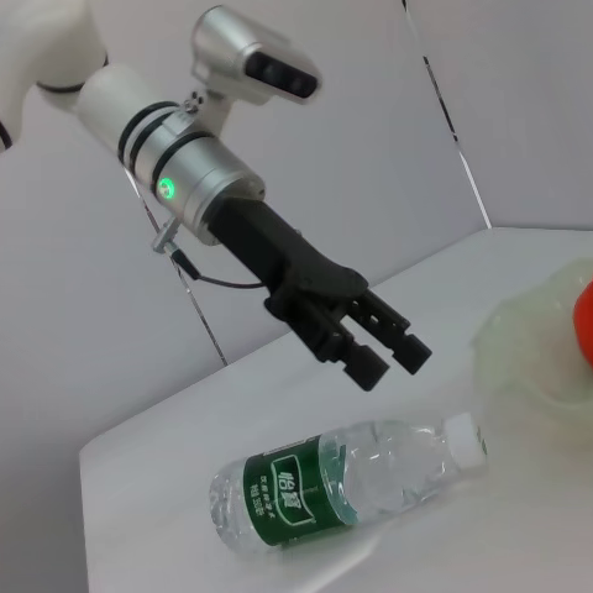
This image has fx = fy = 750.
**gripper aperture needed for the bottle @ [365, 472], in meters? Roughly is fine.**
0.06 m

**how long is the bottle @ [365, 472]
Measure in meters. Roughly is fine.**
0.18 m

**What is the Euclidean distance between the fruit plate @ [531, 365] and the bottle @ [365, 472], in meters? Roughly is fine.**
0.16 m

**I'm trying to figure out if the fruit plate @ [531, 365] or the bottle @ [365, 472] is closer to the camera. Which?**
the bottle

